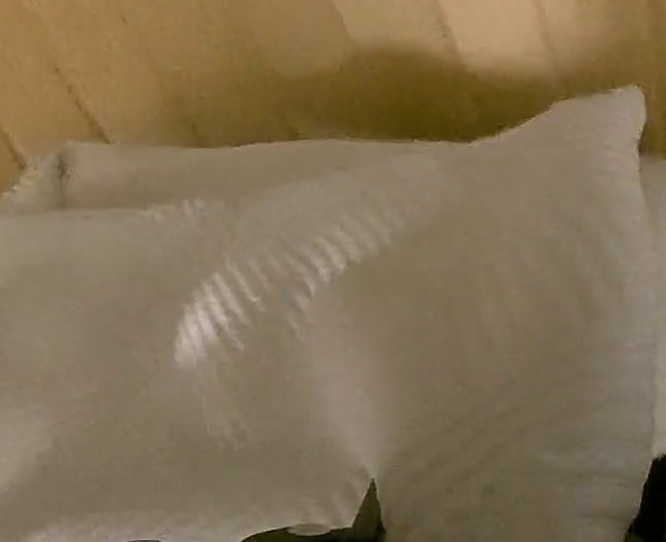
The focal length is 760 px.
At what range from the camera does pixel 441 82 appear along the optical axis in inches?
7.90

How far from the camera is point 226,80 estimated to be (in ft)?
0.750

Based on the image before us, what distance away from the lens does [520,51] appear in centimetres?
18.6

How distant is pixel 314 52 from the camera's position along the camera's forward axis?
21.2 cm

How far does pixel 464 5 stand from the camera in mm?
187

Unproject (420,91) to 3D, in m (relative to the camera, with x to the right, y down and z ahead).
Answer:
(0.023, -0.049, 0.205)

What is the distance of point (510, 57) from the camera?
0.188 metres

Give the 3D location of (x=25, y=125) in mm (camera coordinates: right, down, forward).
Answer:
(-116, -54, 267)

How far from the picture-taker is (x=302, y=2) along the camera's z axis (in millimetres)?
205

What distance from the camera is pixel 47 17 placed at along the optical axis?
0.240 metres

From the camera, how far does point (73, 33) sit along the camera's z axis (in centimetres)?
23.9
